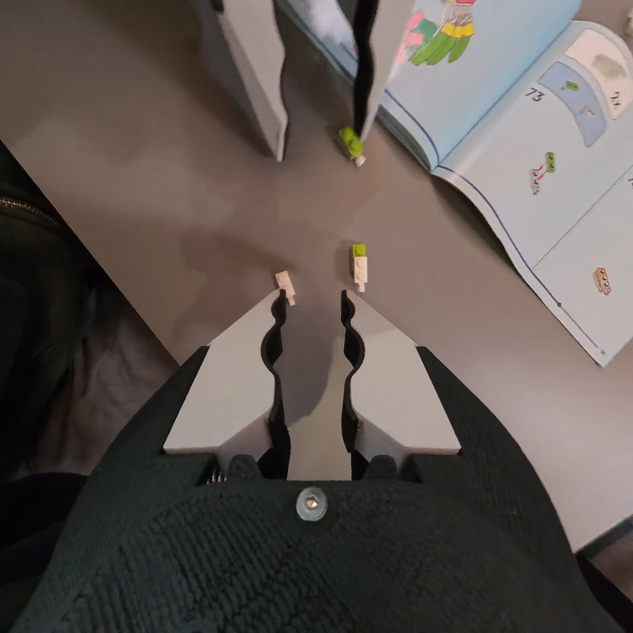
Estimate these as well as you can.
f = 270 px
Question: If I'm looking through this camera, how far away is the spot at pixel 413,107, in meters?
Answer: 0.158 meters

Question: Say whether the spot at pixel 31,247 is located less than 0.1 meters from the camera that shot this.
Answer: No

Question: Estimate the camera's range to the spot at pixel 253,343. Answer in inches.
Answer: 3.8 inches

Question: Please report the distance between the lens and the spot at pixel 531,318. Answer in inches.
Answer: 7.6 inches

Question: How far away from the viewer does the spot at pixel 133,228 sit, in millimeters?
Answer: 161 millimeters

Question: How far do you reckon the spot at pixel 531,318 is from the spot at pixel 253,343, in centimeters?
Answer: 20.0 centimeters

